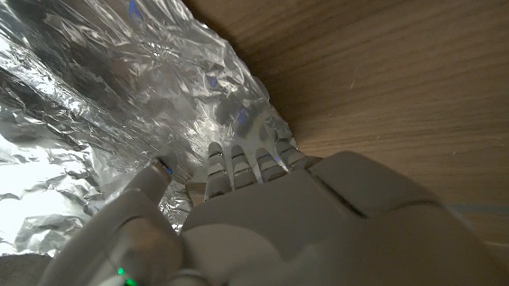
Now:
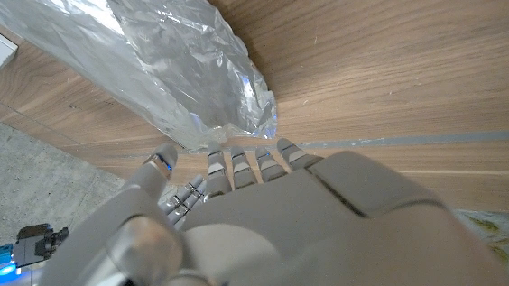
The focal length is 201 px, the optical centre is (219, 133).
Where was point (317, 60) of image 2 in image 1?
[351, 109]
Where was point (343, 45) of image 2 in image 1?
[391, 92]
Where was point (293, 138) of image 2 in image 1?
hidden
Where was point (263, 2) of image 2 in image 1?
[281, 34]
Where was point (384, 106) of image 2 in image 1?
[441, 168]
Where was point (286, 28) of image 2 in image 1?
[312, 68]
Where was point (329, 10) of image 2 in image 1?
[377, 46]
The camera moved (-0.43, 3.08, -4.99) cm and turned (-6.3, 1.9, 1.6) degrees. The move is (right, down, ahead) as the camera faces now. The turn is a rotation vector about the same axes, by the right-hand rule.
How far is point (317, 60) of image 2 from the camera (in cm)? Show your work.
Match in image 1: (351, 109)
Lens distortion: small, but non-square pixels can throw off triangulation
Depth by eye ≈ 20.0 cm
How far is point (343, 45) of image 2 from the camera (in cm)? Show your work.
Match in image 1: (391, 92)
Lens distortion: small, but non-square pixels can throw off triangulation
Depth by eye ≈ 18.2 cm
